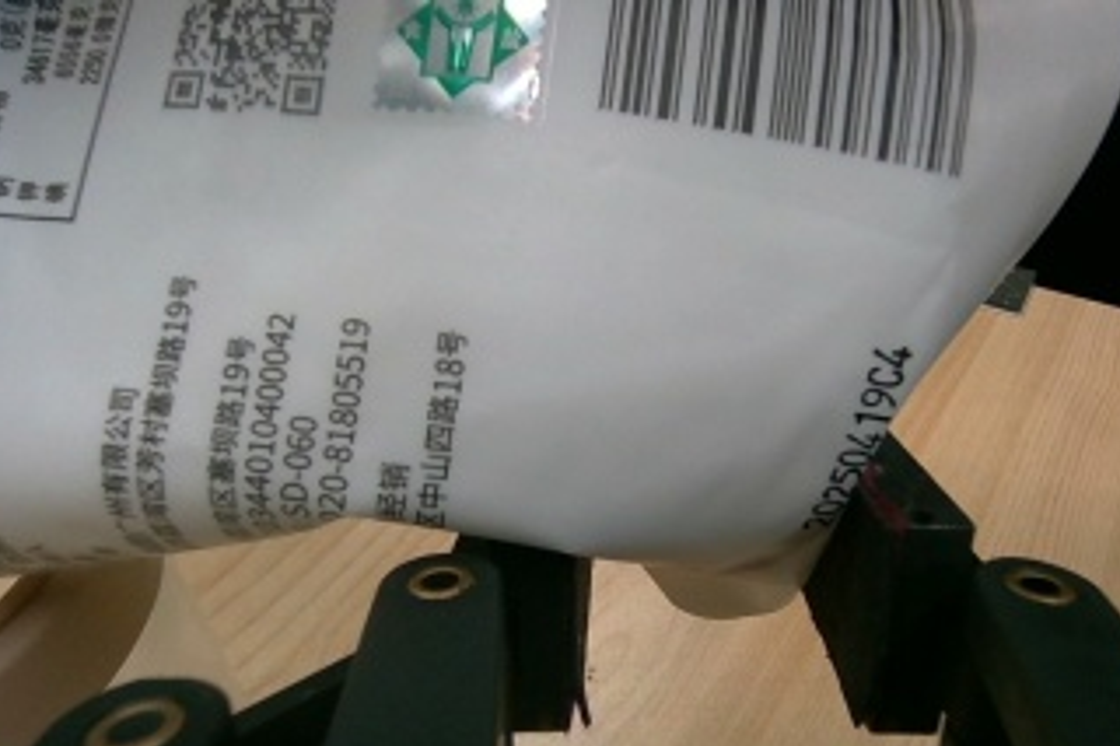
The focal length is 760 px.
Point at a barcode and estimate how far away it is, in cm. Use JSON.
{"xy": [827, 75], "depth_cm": 5.9}
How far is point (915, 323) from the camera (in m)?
0.064
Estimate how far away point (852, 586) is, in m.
0.080
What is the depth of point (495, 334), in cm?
6.1
